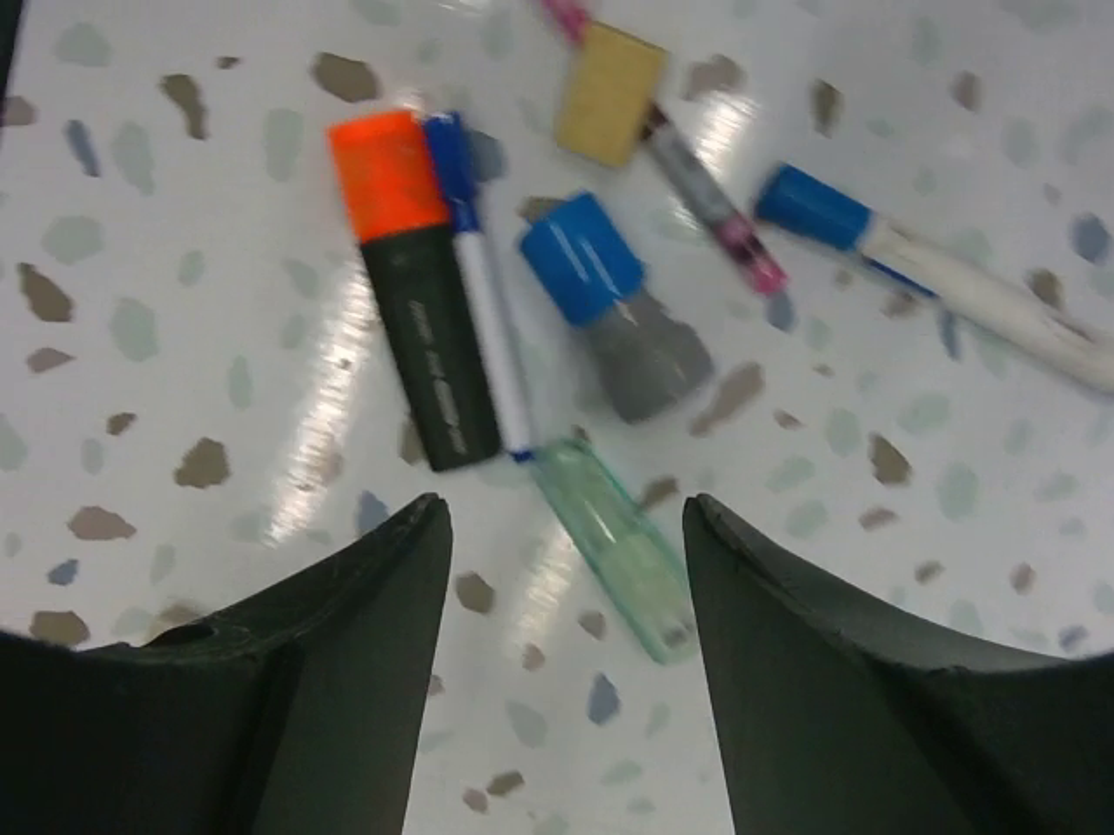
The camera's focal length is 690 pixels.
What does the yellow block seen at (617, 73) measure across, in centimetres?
roughly 2.3 centimetres

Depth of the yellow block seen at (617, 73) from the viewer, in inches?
roughly 7.2 inches

